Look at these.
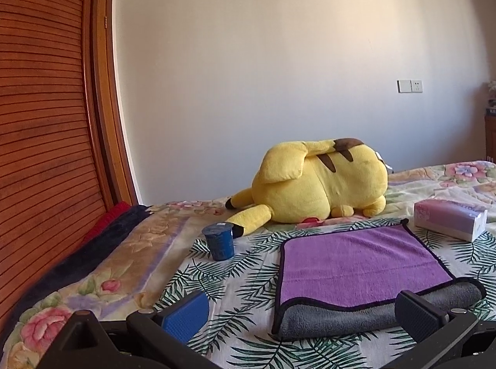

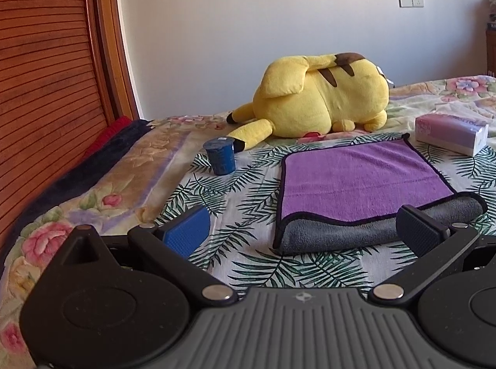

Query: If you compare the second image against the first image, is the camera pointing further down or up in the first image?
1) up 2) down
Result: 1) up
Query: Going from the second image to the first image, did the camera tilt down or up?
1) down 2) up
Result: 2) up
